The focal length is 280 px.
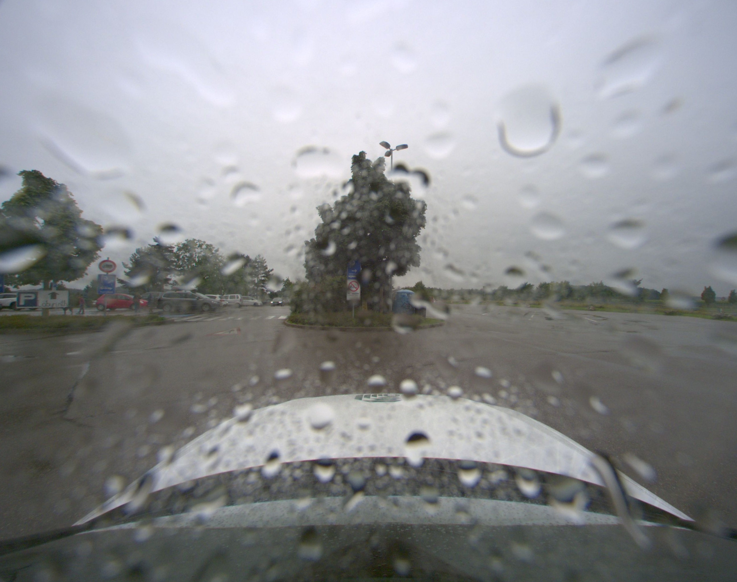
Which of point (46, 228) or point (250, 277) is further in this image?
point (250, 277)

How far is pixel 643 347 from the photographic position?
7.64 m

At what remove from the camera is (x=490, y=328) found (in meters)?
11.8

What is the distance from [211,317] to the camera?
77.0 ft

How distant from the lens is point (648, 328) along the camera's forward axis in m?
13.5

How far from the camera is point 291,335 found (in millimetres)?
9723

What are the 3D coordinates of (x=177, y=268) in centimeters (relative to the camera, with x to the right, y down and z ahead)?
(-4278, -440, 6017)

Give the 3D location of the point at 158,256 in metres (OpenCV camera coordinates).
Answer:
(-42.05, -6.42, 53.91)

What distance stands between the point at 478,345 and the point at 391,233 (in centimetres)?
577

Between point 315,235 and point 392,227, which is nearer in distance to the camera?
point 392,227

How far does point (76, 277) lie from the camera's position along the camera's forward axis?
12.6 metres

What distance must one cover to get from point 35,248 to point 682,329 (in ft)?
90.5

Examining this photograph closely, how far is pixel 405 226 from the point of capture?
1169cm

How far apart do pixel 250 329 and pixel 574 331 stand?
13192 millimetres

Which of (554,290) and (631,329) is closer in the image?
(631,329)

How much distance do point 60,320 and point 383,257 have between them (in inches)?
531

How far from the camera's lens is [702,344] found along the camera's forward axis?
8.39 m

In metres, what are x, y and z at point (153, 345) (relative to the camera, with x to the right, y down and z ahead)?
(-6.43, 1.62, 8.05)

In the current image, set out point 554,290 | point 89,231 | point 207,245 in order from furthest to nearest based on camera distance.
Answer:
point 554,290, point 207,245, point 89,231

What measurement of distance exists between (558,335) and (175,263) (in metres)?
65.1

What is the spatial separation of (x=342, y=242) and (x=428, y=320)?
5.81 m

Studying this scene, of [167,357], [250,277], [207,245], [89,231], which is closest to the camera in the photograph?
[167,357]

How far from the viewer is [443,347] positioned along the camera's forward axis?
24.5ft
